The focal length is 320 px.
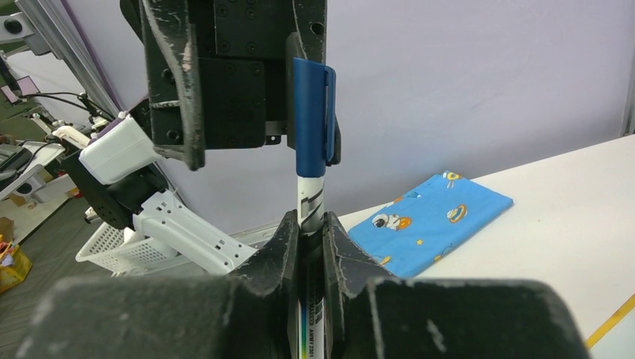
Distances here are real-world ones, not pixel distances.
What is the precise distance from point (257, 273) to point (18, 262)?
3.763m

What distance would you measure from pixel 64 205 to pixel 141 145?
4633mm

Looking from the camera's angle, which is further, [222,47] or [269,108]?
[269,108]

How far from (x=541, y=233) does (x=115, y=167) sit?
64.6cm

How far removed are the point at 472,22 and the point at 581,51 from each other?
0.754 feet

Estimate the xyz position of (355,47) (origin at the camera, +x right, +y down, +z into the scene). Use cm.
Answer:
(7.4, -25.2, 61.0)

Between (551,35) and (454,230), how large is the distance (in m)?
0.413

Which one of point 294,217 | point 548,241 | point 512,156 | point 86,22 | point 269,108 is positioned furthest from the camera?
point 512,156

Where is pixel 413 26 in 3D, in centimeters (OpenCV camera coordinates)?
(18.0, -28.4, 59.2)

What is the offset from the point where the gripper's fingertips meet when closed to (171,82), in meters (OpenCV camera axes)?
(-0.068, -0.064, 0.007)

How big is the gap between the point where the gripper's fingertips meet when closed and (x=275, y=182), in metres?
0.621

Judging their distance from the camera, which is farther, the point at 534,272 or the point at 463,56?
the point at 463,56

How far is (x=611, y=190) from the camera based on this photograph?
557mm

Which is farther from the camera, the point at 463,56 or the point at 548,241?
the point at 463,56

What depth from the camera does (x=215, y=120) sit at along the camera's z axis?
6.97 inches

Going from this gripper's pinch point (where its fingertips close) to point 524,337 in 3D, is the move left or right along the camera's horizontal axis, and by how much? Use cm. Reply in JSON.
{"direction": "right", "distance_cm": 2.1}

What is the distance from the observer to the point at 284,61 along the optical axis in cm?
18.5

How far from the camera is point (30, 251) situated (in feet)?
10.234

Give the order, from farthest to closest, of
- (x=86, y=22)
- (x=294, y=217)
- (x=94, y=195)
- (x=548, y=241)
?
(x=86, y=22) → (x=548, y=241) → (x=94, y=195) → (x=294, y=217)

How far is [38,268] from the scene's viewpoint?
2754 mm

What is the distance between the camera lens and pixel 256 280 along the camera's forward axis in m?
0.074

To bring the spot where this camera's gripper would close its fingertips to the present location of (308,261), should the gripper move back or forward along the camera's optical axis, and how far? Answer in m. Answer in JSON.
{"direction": "back", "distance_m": 0.028}

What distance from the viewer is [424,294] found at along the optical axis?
33mm

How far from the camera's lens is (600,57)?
2.050ft

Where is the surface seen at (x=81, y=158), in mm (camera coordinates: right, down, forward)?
(-294, -28, 403)

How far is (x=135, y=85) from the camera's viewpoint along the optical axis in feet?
2.084

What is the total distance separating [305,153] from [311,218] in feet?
0.082
